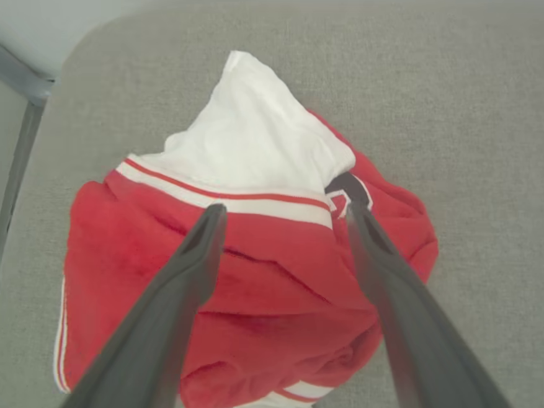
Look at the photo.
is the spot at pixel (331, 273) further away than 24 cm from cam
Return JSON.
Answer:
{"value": false}
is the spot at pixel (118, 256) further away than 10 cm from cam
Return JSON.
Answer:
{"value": true}
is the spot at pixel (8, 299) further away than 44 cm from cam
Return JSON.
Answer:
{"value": false}
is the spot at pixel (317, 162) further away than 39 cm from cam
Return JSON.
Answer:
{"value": false}
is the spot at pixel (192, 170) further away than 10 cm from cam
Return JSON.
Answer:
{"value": true}
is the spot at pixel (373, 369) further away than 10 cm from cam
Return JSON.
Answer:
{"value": true}
